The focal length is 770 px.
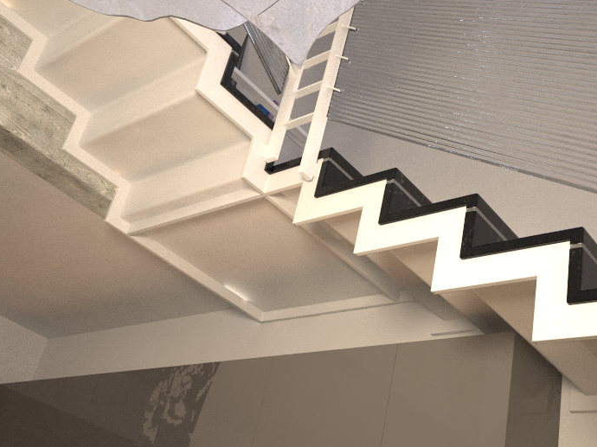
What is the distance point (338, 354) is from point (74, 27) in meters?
1.62

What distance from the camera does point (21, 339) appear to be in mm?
5037

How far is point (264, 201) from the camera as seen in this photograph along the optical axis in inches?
114

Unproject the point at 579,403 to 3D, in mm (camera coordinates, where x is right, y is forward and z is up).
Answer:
(924, 2502, -592)

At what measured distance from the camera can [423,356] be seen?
2585 millimetres

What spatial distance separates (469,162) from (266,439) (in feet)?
5.00

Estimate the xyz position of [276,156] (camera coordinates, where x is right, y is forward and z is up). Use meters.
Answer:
(-0.08, 2.73, 0.24)

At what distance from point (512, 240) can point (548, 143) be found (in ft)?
0.86

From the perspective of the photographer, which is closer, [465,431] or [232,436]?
[465,431]

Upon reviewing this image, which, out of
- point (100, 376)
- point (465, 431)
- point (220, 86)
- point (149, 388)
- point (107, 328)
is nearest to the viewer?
point (465, 431)

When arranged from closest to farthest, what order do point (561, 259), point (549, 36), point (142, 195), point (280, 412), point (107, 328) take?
1. point (561, 259)
2. point (549, 36)
3. point (280, 412)
4. point (142, 195)
5. point (107, 328)

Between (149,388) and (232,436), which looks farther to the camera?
(149,388)

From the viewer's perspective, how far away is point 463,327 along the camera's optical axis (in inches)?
117

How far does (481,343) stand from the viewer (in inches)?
96.9

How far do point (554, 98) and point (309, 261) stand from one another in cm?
146

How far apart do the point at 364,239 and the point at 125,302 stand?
2.35m

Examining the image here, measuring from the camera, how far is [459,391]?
7.94 ft

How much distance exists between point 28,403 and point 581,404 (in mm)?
2952

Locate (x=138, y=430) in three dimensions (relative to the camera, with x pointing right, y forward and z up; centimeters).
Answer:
(-71, 340, -93)

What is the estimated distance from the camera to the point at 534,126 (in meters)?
1.99

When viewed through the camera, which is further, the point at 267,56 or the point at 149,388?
the point at 149,388

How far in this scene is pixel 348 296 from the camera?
3444 millimetres

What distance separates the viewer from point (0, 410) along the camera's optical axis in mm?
4331
